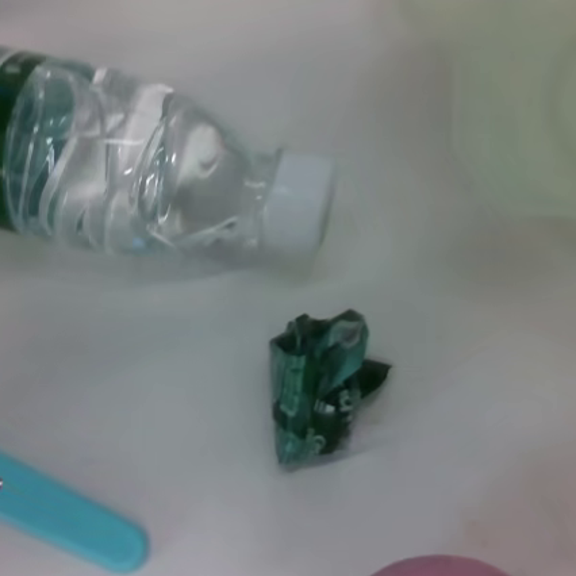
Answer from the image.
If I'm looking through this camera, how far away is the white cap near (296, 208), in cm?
25.6 cm

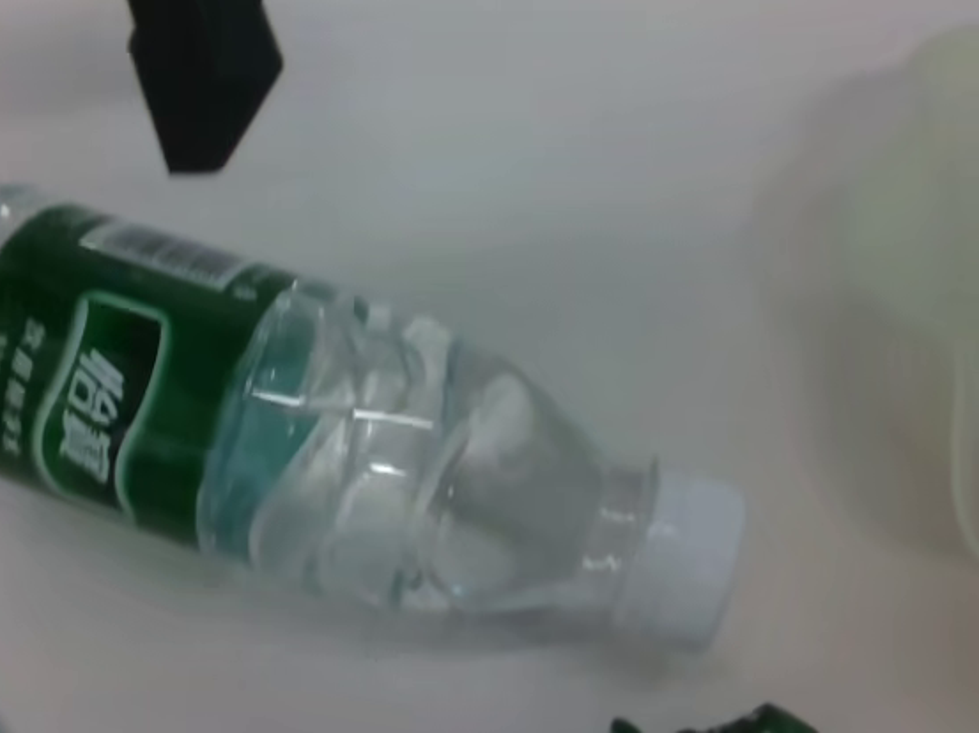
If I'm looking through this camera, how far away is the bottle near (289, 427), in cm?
19.7 cm

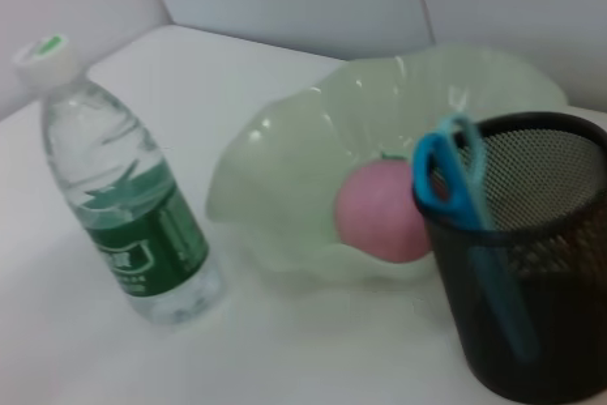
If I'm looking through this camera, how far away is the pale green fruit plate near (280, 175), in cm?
52.6 cm

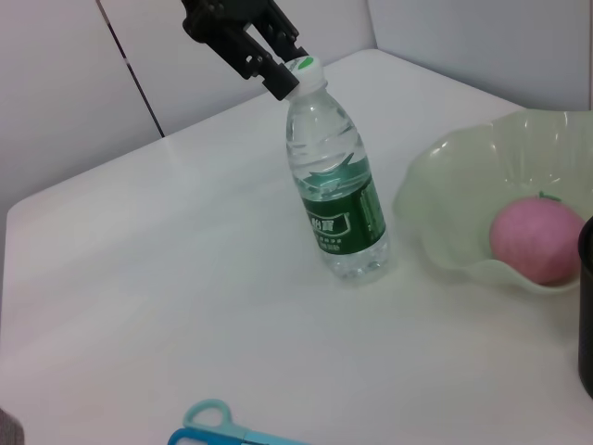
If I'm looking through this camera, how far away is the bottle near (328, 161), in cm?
40.9 cm

